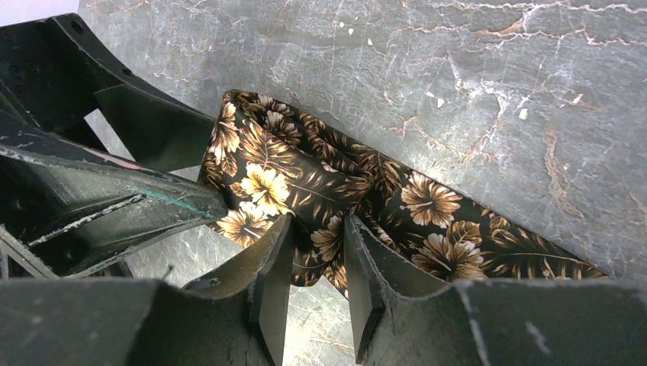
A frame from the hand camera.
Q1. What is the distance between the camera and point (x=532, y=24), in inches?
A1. around 5 in

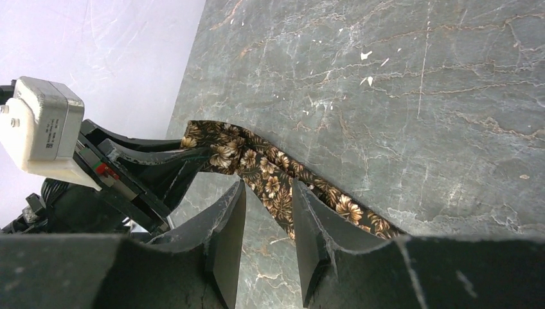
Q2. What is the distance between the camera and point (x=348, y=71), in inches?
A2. around 10 in

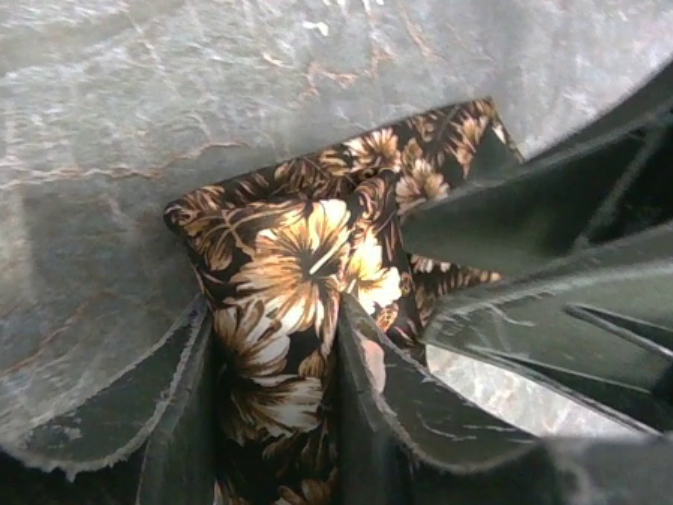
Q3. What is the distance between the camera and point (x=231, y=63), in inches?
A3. around 7 in

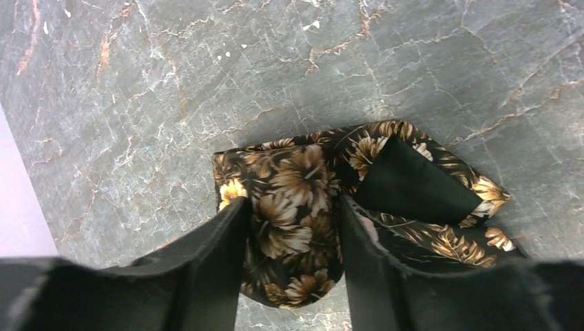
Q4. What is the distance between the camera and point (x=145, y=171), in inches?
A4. around 10 in

